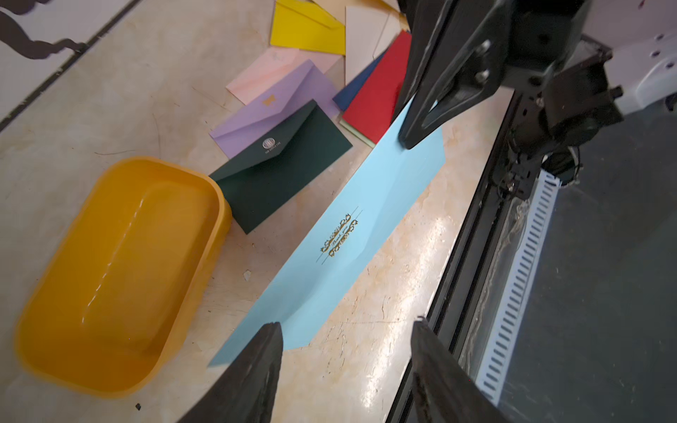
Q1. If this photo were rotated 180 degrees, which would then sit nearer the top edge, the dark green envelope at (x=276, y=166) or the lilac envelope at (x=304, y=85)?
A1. the dark green envelope

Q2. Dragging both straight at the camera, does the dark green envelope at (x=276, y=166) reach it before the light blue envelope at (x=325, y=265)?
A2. no

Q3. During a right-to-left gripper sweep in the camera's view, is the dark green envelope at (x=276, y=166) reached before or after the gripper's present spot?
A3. after

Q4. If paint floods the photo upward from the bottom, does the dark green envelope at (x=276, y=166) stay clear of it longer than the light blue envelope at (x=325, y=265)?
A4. yes

